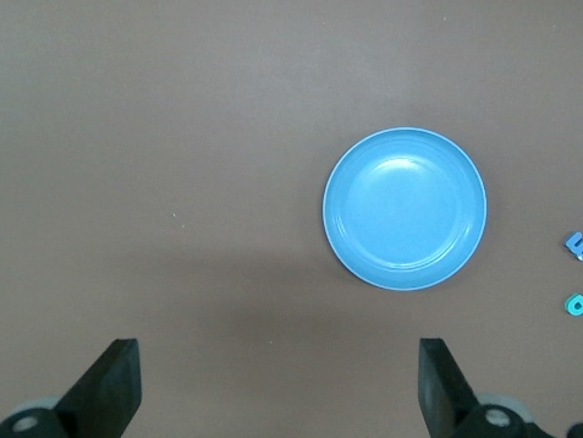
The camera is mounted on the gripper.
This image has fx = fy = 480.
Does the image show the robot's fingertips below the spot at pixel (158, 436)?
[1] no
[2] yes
1

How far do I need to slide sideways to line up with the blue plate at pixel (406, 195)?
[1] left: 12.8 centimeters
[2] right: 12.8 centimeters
2

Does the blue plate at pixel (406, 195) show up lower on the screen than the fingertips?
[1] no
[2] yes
1

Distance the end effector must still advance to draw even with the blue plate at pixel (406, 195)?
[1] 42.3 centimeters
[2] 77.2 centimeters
1

